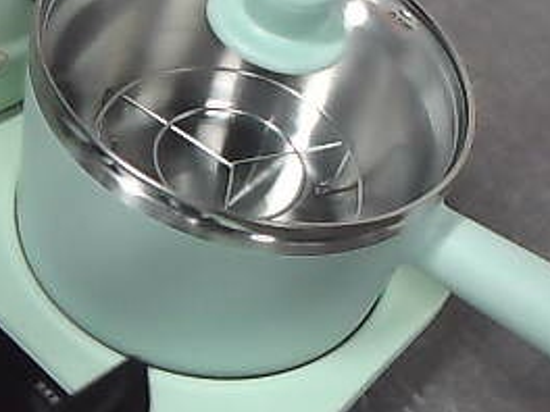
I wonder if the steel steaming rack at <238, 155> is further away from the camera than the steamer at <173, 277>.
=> yes
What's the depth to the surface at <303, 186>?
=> 37.8 cm
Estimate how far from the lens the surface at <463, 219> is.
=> 34.1 cm
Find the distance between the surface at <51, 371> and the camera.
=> 33.5 cm
